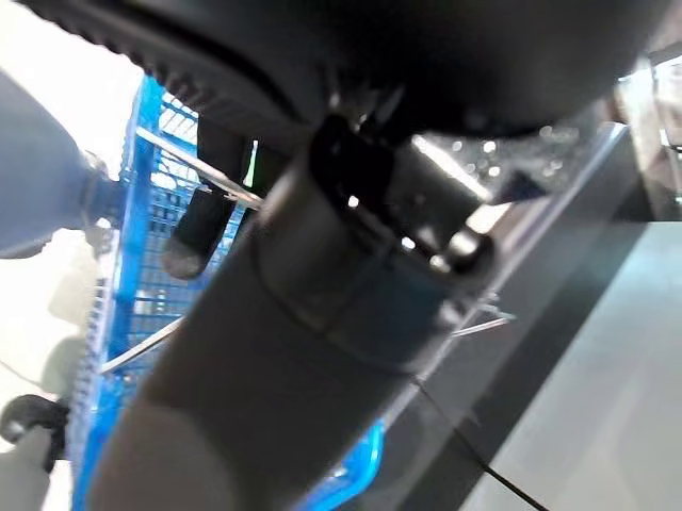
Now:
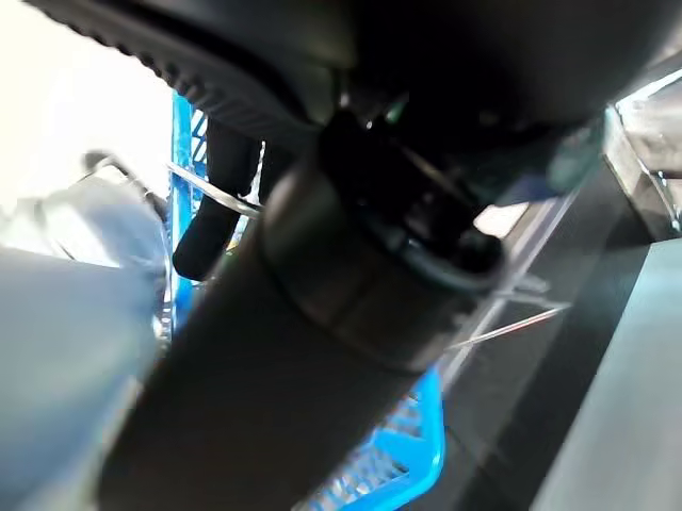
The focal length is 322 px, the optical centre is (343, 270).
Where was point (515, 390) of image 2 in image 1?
[494, 365]
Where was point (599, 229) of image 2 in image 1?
[603, 209]
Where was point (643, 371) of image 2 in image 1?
[614, 348]
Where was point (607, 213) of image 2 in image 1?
[614, 191]
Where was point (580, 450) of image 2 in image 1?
[543, 413]
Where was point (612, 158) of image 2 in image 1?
[636, 129]
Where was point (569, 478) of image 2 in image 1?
[530, 435]
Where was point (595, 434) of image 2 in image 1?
[559, 401]
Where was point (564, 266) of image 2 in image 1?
[560, 250]
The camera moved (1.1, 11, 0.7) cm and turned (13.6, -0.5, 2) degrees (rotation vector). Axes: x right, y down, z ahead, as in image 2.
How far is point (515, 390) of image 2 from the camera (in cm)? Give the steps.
Same point in image 1: (494, 365)
Lens distortion: small
With the camera's turn undone = (494, 365) rotated by (-13.6, 0.5, -2) degrees = (519, 451)
Shift in y = 451 − 390 = 61 px
Pixels from centre = 451 − 270 = 181 px
Depth = (focal length × move down − pixels from centre × move ahead) ÷ shift = (322 × 11 − 181 × 0.7) ÷ 61 = (3542 − 126.7) ÷ 61 = 3415.3 ÷ 61 = 56.0 cm
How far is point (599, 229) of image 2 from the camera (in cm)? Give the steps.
Same point in image 1: (603, 209)
Lens distortion: small
With the camera's turn undone = (603, 209) rotated by (-13.6, 0.5, -2) degrees = (602, 277)
Shift in y = 277 − 229 = 48 px
Pixels from centre = 277 − 270 = 7 px
Depth = (focal length × move down − pixels from centre × move ahead) ÷ shift = (322 × 11 − 7 × 0.7) ÷ 48 = (3542 − 4.9) ÷ 48 = 3537.1 ÷ 48 = 73.7 cm
